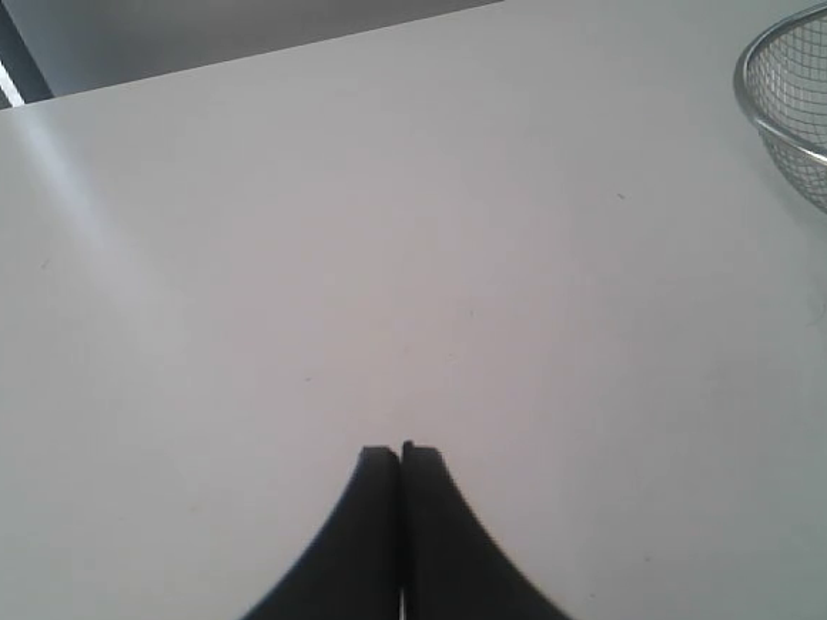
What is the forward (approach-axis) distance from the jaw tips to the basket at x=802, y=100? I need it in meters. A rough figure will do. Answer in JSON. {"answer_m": 0.32}
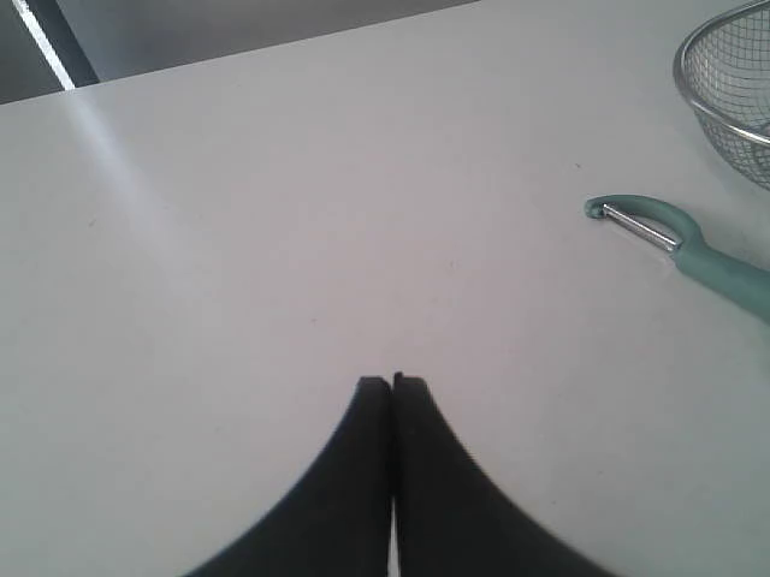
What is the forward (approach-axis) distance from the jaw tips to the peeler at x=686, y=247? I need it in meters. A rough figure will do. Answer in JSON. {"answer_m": 0.20}
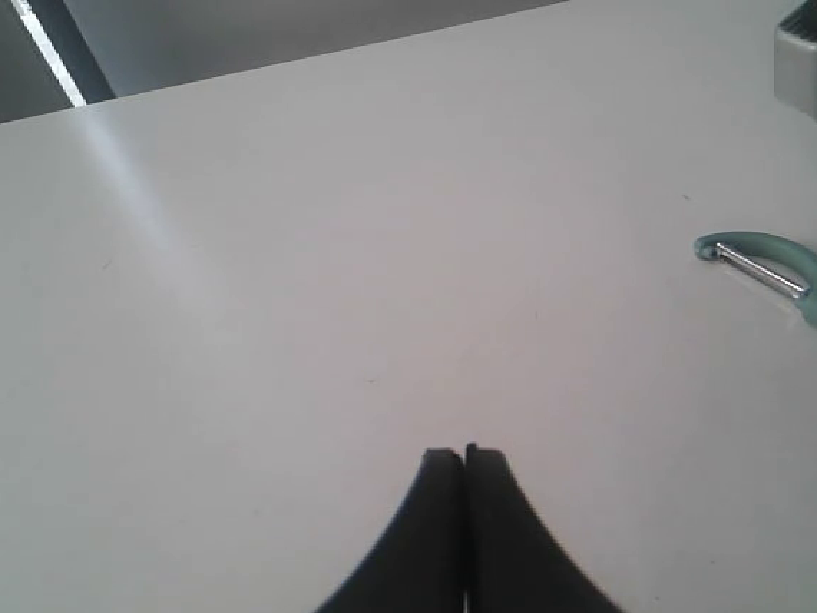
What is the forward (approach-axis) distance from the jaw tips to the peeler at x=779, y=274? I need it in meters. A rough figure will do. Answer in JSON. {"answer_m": 0.22}
